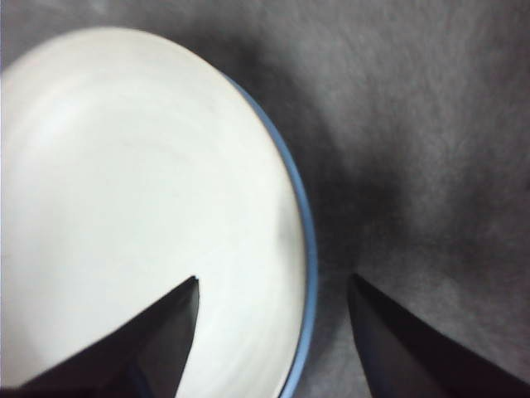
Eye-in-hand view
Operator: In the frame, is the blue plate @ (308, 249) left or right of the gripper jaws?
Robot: right
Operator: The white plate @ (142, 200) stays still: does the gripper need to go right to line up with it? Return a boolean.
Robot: False
